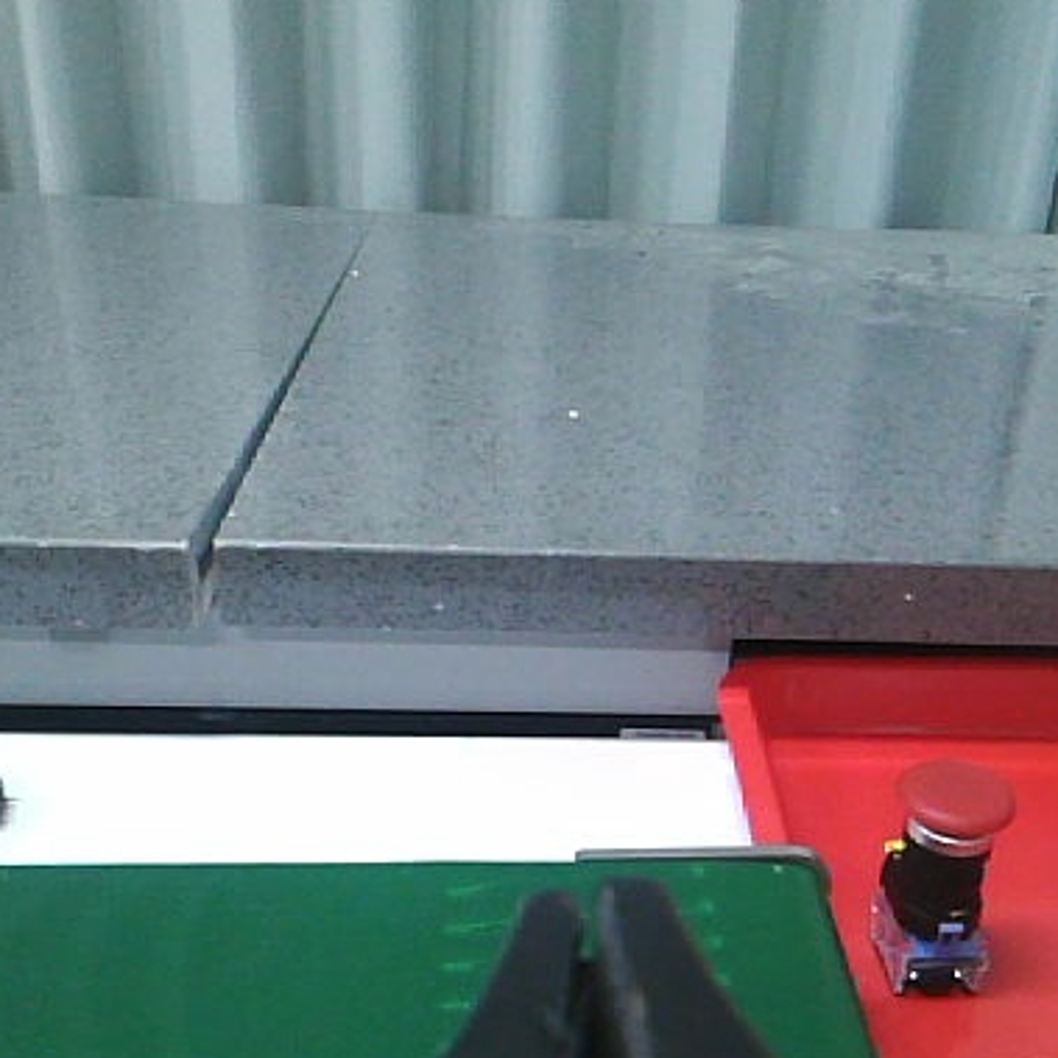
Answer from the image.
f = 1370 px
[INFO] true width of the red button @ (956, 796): 0.036 meters
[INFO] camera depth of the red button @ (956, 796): 0.454 meters
